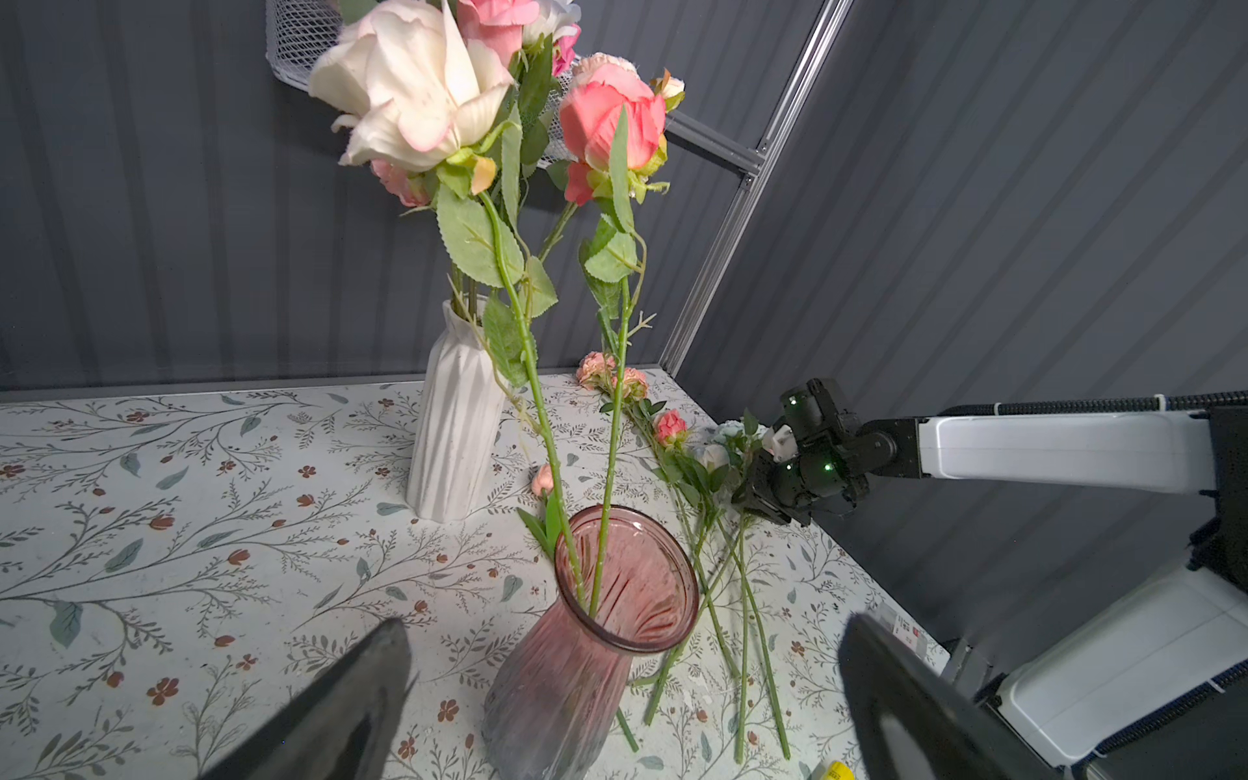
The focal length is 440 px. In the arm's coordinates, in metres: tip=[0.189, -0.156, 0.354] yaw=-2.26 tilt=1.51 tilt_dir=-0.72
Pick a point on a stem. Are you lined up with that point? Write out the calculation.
Stem: at (569, 545)
Where the gripper would land if it went straight down: below the image
Error right in the image ≈ 0.015 m
Error up in the image ≈ 0.142 m
Image right, in the arm's axes = (cos(yaw), sin(yaw)) = (cos(-2.26), sin(-2.26)) = (-0.636, -0.772)
Image up, in the arm's axes = (-sin(yaw), cos(yaw)) = (0.772, -0.636)
Move = error right · image right + error up · image up = 0.015 · (-0.636, -0.772) + 0.142 · (0.772, -0.636) = (0.100, -0.102) m
Target = tip + move = (0.189, -0.156) + (0.100, -0.102) = (0.289, -0.258) m
Length of the move = √(0.100² + (-0.102)²) = 0.143 m
Lined up (within 0.02 m)? 0.143 ≥ 0.02, so no
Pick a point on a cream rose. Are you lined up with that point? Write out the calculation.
Cream rose: at (413, 85)
Where the gripper would land if it went straight down: below the image
Error right in the image ≈ -0.110 m
Error up in the image ≈ 0.152 m
Image right, in the arm's axes = (cos(yaw), sin(yaw)) = (cos(-2.26), sin(-2.26)) = (-0.636, -0.772)
Image up, in the arm's axes = (-sin(yaw), cos(yaw)) = (0.772, -0.636)
Move = error right · image right + error up · image up = -0.110 · (-0.636, -0.772) + 0.152 · (0.772, -0.636) = (0.187, -0.012) m
Target = tip + move = (0.189, -0.156) + (0.187, -0.012) = (0.376, -0.168) m
Length of the move = √(0.187² + (-0.012)²) = 0.187 m
Lined up (within 0.02 m)? 0.187 ≥ 0.02, so no
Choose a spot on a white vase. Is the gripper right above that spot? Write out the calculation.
White vase: at (461, 399)
Where the gripper would land if it went straight down: below the image
Error right in the image ≈ -0.098 m
Error up in the image ≈ 0.308 m
Image right, in the arm's axes = (cos(yaw), sin(yaw)) = (cos(-2.26), sin(-2.26)) = (-0.636, -0.772)
Image up, in the arm's axes = (-sin(yaw), cos(yaw)) = (0.772, -0.636)
Move = error right · image right + error up · image up = -0.098 · (-0.636, -0.772) + 0.308 · (0.772, -0.636) = (0.300, -0.120) m
Target = tip + move = (0.189, -0.156) + (0.300, -0.120) = (0.489, -0.276) m
Length of the move = √(0.300² + (-0.120)²) = 0.323 m
Lined up (within 0.02 m)? 0.323 ≥ 0.02, so no
